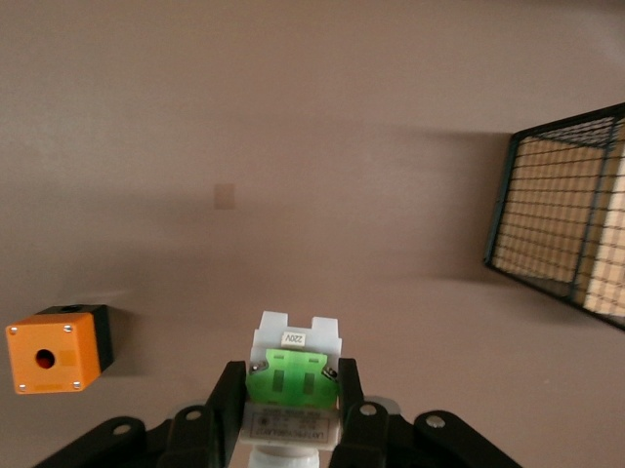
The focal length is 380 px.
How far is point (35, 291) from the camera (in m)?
0.45
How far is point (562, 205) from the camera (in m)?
0.37
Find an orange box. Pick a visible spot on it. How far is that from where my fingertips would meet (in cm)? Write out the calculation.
Where the fingertips would meet: at (291, 380), depth ≈ 16.4 cm
Orange box: at (55, 351), depth ≈ 39.3 cm
Ahead = object depth - fingertip depth = 39.3 - 16.4 = 22.9 cm
Right of the fingertips ≈ -26.3 cm
Down from the fingertips ≈ 5.7 cm
Distance = sqrt(ahead^2 + right^2 + down^2) = sqrt(22.9^2 + (-26.3)^2 + 5.7^2) = 35.3 cm
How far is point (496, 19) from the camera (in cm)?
40.8
